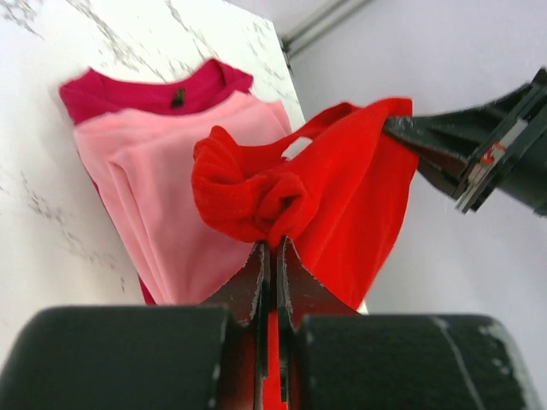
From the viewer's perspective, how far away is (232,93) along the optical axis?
358 millimetres

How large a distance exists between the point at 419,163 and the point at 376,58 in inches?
10.41

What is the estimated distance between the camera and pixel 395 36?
0.457 meters

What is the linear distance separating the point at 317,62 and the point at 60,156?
425mm

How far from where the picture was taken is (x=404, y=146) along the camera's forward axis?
0.278 meters

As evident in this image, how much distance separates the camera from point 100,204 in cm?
24.0

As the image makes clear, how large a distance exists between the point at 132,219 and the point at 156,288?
0.154 feet

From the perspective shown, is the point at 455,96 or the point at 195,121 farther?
the point at 455,96

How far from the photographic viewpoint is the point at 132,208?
0.207 metres

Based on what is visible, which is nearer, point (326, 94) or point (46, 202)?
point (46, 202)

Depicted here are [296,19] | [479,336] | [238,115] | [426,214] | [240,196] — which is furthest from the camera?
[296,19]

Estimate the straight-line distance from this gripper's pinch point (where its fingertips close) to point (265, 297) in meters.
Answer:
0.063

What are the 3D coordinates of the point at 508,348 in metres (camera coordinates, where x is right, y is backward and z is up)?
(0.022, -0.031, -0.014)

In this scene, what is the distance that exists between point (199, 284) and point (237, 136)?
0.150m

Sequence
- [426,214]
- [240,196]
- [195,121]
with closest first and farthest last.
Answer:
[240,196] < [195,121] < [426,214]

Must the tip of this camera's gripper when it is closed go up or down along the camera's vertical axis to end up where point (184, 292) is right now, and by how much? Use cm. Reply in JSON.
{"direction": "down", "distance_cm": 3.6}

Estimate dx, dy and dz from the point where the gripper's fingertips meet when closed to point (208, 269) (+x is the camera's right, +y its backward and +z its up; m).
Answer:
(-0.044, -0.073, -0.023)

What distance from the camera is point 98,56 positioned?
0.271 m

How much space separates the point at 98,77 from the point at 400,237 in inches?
16.47

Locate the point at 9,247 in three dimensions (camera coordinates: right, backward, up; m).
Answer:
(-0.158, -0.195, -0.024)

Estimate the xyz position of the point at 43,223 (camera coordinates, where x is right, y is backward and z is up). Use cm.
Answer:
(-14.9, -21.0, -1.1)

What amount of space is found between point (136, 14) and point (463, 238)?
45.6 cm

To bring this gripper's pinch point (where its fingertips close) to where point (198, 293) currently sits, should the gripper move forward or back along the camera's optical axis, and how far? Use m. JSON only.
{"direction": "forward", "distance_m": 0.065}

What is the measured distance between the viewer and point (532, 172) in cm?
23.6

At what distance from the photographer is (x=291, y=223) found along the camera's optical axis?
0.140m

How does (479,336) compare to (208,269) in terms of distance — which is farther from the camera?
(208,269)

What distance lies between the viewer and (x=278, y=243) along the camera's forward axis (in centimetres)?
13.5
